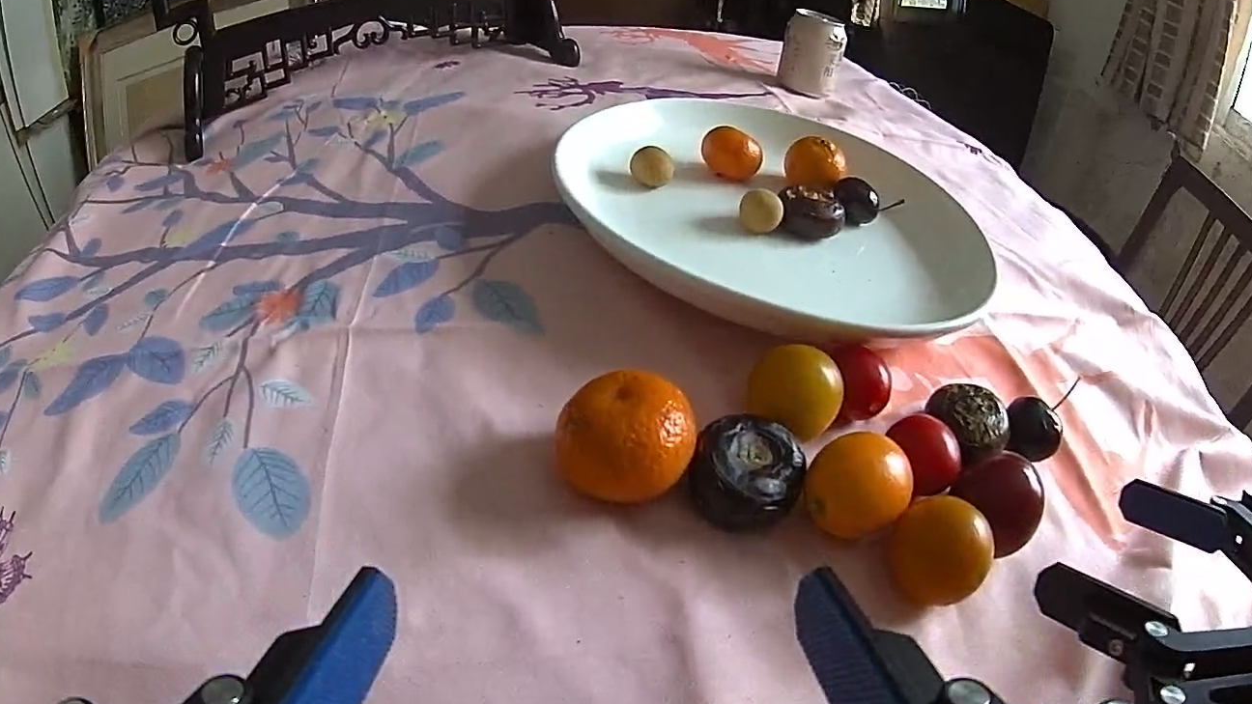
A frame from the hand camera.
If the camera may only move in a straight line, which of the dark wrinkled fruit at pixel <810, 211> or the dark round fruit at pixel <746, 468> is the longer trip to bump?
the dark wrinkled fruit
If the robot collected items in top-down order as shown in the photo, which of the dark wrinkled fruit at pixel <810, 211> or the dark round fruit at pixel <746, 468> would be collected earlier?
the dark wrinkled fruit
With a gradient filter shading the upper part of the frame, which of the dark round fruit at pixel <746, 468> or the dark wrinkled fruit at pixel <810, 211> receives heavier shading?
the dark wrinkled fruit
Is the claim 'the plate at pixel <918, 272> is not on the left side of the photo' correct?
yes
